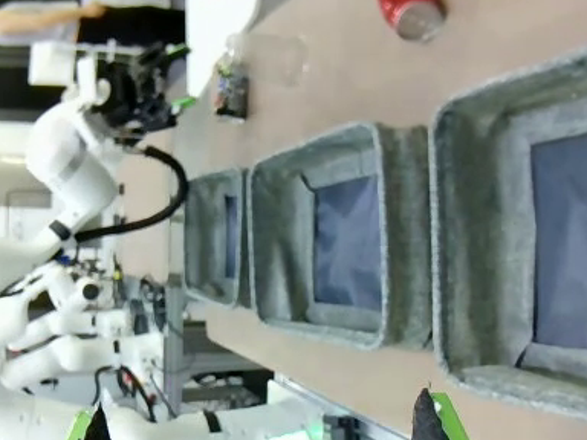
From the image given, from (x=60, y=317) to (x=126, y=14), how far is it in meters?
1.95

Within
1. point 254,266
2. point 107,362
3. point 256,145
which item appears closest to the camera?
point 254,266

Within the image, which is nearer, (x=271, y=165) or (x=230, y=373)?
(x=271, y=165)

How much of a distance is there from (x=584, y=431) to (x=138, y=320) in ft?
7.30

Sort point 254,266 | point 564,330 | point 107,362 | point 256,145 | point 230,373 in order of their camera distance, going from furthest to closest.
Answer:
point 230,373 → point 107,362 → point 256,145 → point 254,266 → point 564,330

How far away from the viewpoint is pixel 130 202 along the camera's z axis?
2.46 metres

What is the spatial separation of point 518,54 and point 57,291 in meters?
1.88

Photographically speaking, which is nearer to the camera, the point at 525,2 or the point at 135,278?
the point at 525,2

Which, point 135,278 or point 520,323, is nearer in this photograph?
point 520,323

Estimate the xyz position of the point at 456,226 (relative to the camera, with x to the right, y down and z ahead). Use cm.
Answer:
(13.0, 0.4, 43.6)

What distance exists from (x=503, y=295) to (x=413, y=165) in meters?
0.15

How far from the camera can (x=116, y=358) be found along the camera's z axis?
2.03m

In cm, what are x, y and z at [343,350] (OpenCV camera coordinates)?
(6.5, 16.4, 69.7)

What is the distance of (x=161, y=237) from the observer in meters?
2.08

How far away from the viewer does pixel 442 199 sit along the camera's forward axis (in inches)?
16.95

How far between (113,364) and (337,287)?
1.58 metres

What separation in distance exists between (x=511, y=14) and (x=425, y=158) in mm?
161

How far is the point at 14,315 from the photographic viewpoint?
1950mm

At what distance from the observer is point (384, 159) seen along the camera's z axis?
0.51 m

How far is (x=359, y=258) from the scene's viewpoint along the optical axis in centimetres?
66.4

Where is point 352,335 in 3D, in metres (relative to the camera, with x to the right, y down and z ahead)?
(0.061, 0.117, 0.563)

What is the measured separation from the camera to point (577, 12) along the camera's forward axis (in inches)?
15.52

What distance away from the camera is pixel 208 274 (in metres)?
1.09
